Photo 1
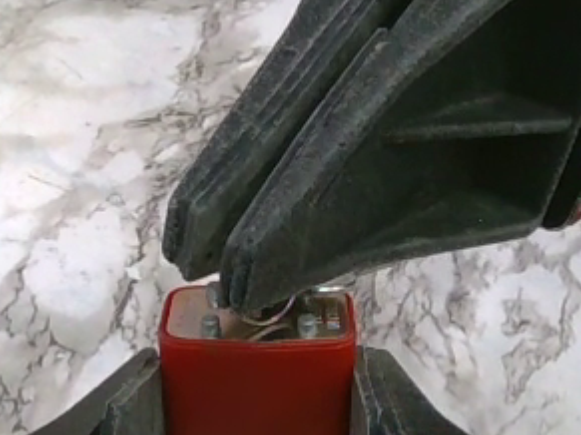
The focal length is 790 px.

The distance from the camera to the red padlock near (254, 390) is 13.2 cm.
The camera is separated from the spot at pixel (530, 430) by 39.0 cm.
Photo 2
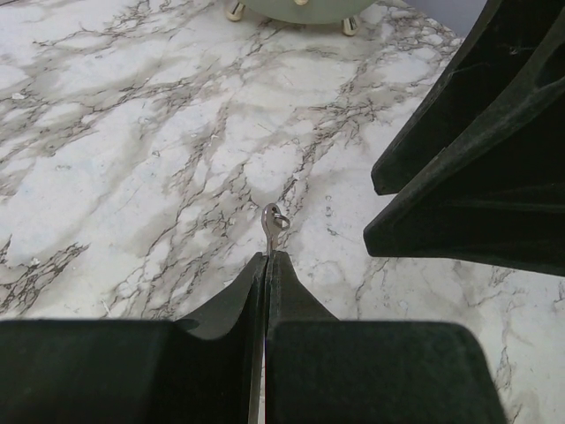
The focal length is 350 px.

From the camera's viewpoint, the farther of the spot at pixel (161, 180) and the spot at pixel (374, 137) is the spot at pixel (374, 137).
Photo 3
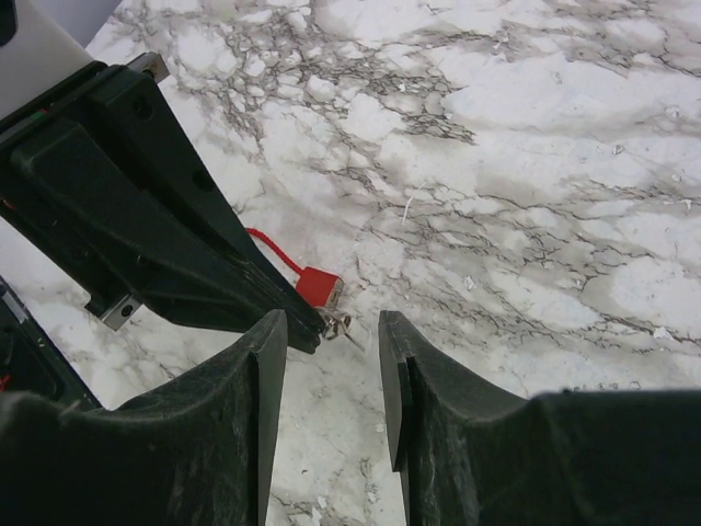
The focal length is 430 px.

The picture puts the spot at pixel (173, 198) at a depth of 16.5 cm.
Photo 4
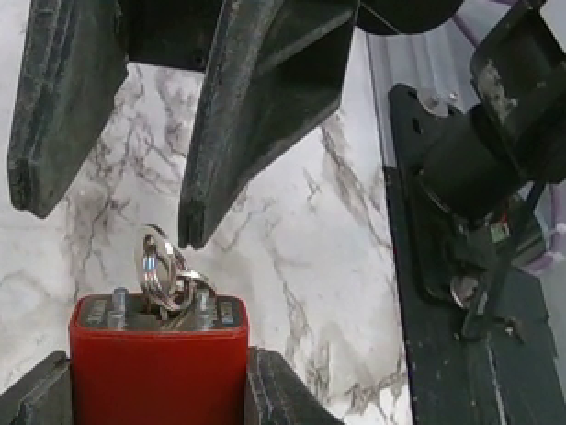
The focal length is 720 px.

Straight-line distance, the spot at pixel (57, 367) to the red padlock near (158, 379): 1.8 cm.
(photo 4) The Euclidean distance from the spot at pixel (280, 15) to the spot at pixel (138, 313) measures 7.8 cm.
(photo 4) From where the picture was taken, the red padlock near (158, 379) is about 12.8 cm away.
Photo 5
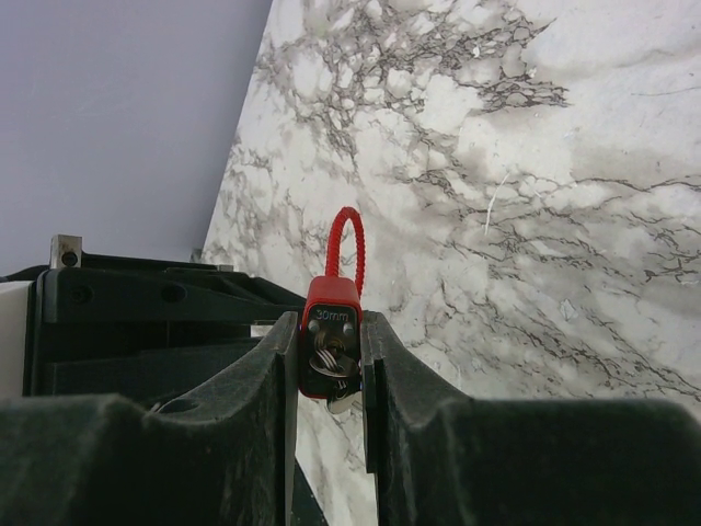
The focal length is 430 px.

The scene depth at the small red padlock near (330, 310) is 13.5 cm.
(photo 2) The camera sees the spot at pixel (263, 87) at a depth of 38.7 cm.
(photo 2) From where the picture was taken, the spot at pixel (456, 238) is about 11.4 cm away.
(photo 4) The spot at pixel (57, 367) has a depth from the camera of 12.4 cm.
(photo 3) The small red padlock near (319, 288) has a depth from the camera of 33.7 cm.
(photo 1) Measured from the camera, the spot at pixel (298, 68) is 12.5 cm away.
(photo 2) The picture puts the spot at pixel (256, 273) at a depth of 11.4 cm.
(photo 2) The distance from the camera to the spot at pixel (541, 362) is 27.5 cm.
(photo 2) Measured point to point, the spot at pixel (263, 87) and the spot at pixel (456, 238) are 32.3 cm apart.
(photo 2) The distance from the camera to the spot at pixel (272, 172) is 33.0 cm.
